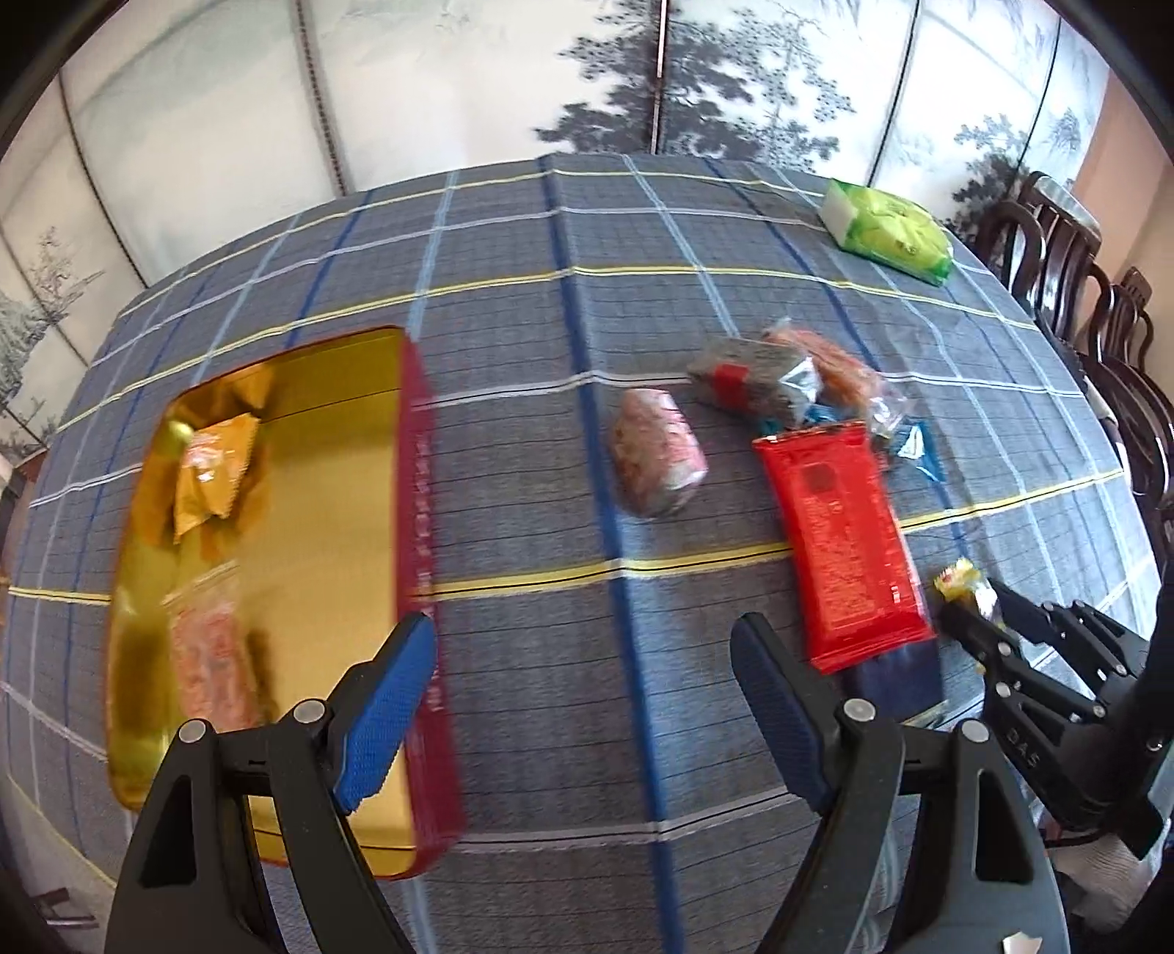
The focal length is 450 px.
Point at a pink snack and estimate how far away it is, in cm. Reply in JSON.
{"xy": [658, 455], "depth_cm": 18.6}
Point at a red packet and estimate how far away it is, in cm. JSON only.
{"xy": [858, 584], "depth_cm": 16.1}
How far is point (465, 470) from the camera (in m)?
0.217
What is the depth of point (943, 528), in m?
0.201
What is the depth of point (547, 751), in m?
0.157
